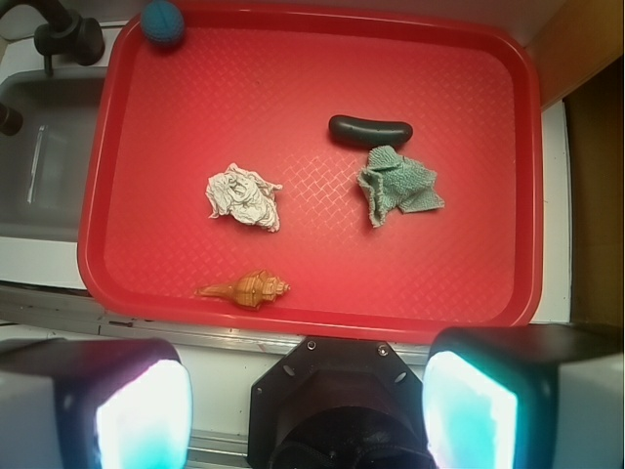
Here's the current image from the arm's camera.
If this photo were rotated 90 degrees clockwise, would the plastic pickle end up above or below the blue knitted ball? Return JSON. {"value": "below"}
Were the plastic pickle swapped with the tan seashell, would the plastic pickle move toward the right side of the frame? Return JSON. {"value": "no"}
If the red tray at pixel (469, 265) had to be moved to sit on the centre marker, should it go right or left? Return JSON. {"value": "left"}
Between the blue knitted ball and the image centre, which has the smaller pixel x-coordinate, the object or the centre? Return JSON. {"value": "the object"}
